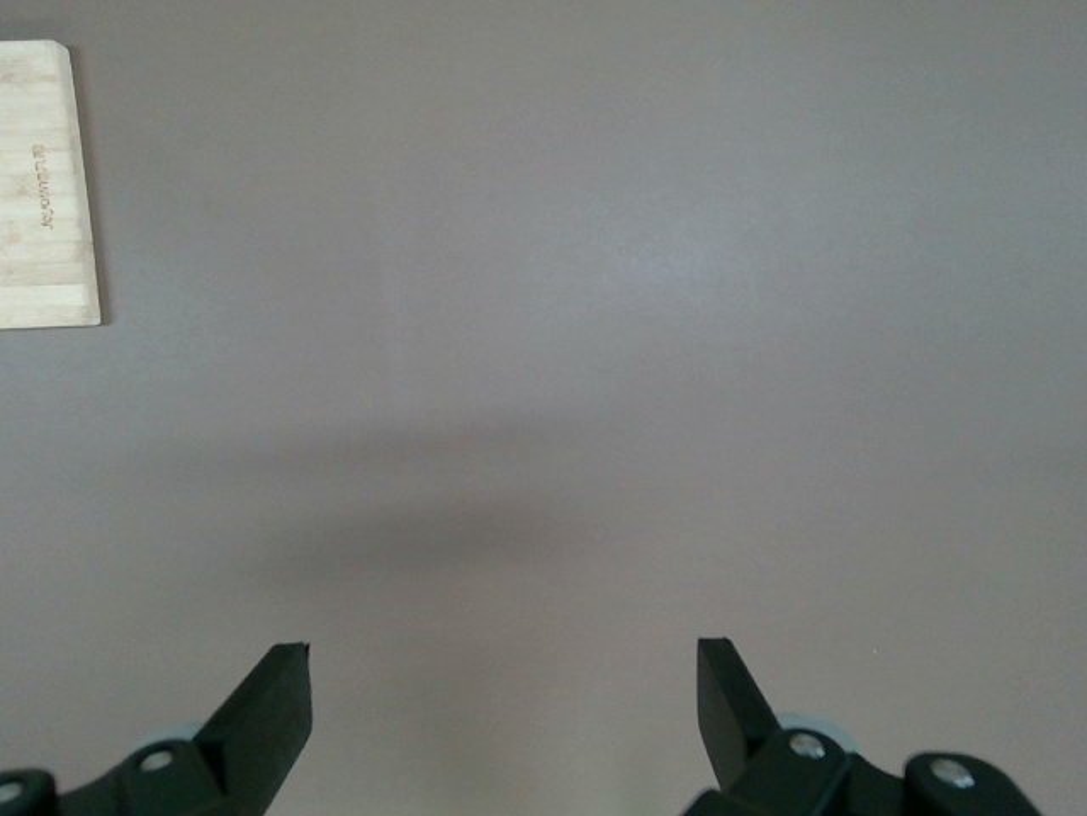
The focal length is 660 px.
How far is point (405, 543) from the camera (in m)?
0.608
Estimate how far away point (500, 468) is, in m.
0.598
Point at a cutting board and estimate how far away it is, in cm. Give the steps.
Pixel: (46, 247)
Endpoints: (50, 41), (50, 325)
Size in the image = 325 - 41 = 284 px
True size ≈ 23.9 cm
Depth = focal length × true size / size in the image = 660 × 23.9 / 284 = 55.5 cm
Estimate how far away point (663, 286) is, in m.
0.576
